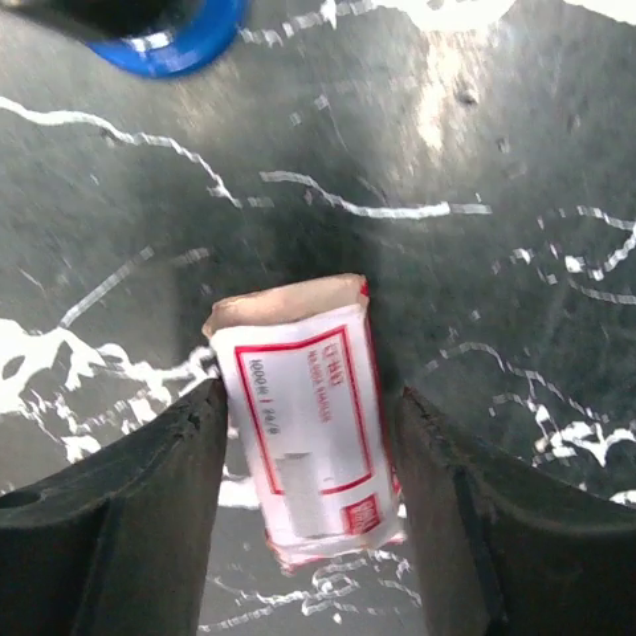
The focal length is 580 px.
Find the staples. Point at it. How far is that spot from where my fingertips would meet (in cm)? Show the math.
Where the fingertips would meet: pixel (308, 391), depth ≈ 14.9 cm
Staples: pixel (306, 411), depth ≈ 12.8 cm
Ahead = object depth - fingertip depth = 12.8 - 14.9 = -2.1 cm
Right of the fingertips ≈ 0.0 cm
Down from the fingertips ≈ 0.2 cm
Straight-line distance = √(ahead² + right² + down²) = √((-2.1)² + 0.0² + 0.2²) = 2.1 cm
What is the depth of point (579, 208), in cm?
13.8
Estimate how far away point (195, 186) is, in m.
0.130
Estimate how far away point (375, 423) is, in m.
0.137
